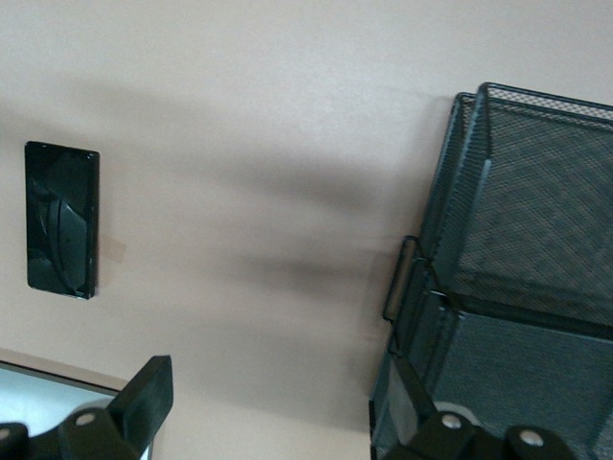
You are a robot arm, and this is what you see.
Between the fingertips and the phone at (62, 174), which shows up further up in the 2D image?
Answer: The phone at (62, 174).
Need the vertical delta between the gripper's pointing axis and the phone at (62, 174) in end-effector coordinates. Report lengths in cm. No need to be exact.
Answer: 9 centimetres up.
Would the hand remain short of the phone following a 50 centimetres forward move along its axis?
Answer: No.
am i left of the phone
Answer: No.
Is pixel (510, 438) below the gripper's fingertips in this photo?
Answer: Yes.
